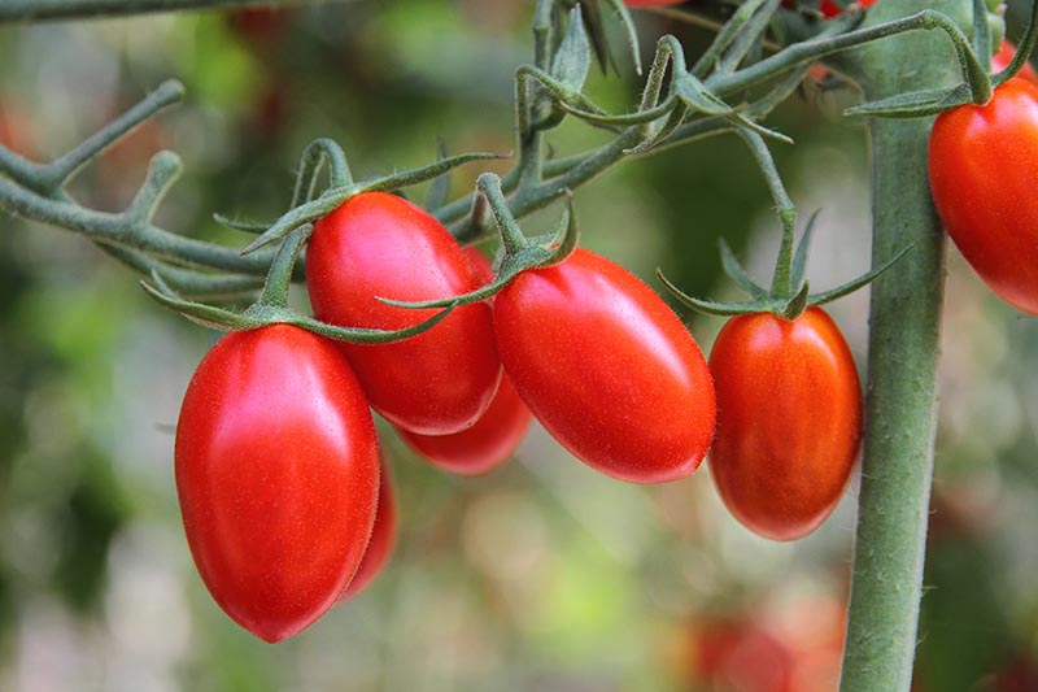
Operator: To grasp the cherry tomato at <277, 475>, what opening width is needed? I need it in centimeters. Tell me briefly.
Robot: Approximately 2.5 centimetres.
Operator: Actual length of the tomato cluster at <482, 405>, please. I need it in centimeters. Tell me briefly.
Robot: 8.6 centimetres or so.
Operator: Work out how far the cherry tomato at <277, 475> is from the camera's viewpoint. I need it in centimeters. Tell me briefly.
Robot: The camera is 26.4 centimetres from the cherry tomato at <277, 475>.
